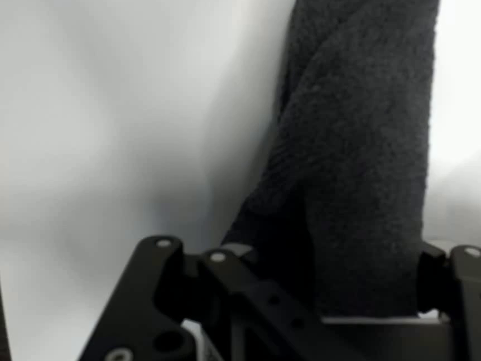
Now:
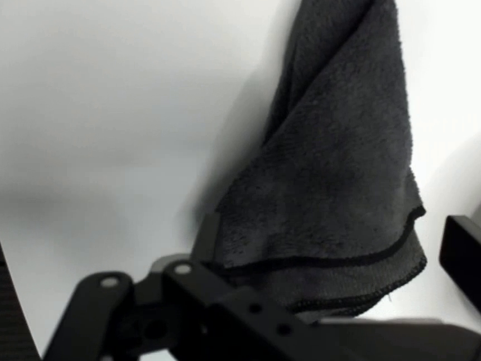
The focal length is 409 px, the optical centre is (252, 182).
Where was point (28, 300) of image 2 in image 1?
[8, 285]
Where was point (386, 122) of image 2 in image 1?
moved
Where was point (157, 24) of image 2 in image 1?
out of view
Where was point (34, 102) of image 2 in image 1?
[53, 43]
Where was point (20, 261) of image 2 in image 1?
[7, 236]
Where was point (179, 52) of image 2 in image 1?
[234, 0]
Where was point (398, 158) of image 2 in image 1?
moved
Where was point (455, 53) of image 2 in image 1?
out of view
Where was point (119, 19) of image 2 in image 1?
out of view
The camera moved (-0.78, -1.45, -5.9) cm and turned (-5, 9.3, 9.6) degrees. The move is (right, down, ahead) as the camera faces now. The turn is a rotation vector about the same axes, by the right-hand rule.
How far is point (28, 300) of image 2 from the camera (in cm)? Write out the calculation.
In image 1: (8, 285)
Lens distortion: small
Without the rotation = (8, 285) rotated by (5, -9.3, -9.6) degrees = (-64, 306)
Disparity in x = -64 − 28 = -92 px
Pixels from centre = -64 − 252 = -316 px
Depth = (focal length × move right − pixels from centre × move ahead) ÷ disparity = (409 × (-0.78) − (-316) × (-5.9)) ÷ (-92) = (-319.02 − 1864.4) ÷ (-92) = -2183.42 ÷ (-92) = 23.7 cm
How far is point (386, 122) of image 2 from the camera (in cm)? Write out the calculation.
In image 1: it moved, so can't triangulate
Depth ≈ 20.5 cm
